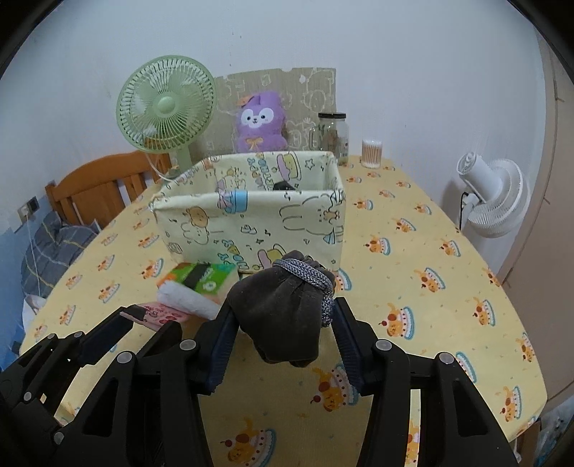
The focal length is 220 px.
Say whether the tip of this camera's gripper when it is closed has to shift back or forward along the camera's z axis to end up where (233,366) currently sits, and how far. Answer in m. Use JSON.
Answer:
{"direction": "forward", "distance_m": 0.029}

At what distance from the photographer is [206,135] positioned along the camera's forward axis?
0.610 m

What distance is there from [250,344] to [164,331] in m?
0.086

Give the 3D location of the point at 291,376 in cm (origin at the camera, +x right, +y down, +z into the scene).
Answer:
(0.4, 10.1, 15.1)

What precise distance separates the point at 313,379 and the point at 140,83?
531mm

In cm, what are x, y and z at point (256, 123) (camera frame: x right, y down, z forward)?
(-7.5, -31.6, 50.5)

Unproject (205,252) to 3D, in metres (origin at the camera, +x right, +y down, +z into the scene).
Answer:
(-0.085, 0.007, 0.224)

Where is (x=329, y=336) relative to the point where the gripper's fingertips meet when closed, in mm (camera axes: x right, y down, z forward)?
(36, 42, 48)

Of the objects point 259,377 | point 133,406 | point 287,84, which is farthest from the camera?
point 287,84

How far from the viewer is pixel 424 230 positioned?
0.290 metres

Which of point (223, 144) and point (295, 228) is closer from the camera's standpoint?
point (295, 228)

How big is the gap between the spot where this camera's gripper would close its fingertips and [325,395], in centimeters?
8.0

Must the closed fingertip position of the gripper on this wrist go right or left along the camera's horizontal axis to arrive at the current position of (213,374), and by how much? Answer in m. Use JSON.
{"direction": "left", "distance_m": 0.027}

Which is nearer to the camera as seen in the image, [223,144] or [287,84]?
[287,84]

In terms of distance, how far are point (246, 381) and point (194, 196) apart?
165 mm

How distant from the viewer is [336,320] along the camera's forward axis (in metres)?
0.101

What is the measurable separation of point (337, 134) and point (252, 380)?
0.535m

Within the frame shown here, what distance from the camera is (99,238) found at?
13.31 inches

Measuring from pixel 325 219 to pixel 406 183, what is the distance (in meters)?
0.376

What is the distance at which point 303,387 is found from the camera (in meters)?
0.142

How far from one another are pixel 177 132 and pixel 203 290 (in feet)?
1.186

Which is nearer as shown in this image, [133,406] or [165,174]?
[133,406]

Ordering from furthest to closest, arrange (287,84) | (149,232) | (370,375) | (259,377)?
(287,84), (149,232), (259,377), (370,375)

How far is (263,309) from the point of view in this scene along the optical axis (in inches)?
3.93

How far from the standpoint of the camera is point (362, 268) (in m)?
0.240

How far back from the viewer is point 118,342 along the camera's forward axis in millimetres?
168

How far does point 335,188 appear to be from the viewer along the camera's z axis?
0.621ft
